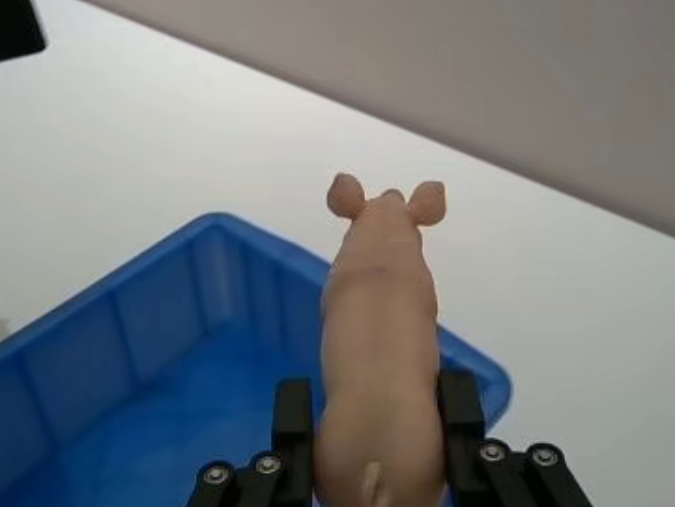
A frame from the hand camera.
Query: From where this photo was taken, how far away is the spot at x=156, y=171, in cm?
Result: The spot at x=156, y=171 sits about 52.8 cm away.
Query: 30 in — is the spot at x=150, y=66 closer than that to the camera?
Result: yep
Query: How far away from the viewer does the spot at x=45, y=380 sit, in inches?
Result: 12.8 in.
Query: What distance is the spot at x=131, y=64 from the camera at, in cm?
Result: Looks like 64.6 cm.
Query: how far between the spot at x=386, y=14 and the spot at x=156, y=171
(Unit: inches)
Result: It comes to 7.9 in.
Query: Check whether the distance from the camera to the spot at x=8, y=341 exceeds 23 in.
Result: nope
